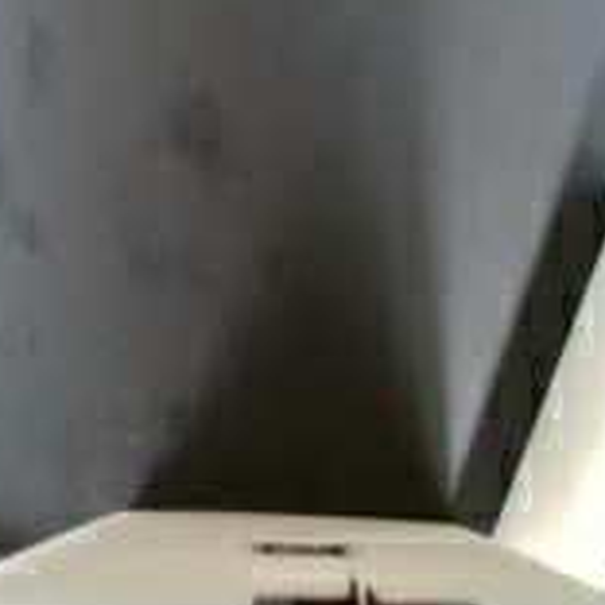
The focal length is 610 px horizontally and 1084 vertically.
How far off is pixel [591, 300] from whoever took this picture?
19.0 cm
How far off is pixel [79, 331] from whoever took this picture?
19.6 cm
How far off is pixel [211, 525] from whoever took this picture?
15.3 cm
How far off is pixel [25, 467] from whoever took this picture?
21.3 cm
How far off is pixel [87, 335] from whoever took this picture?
19.6 cm
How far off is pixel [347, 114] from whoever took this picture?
17.4 cm
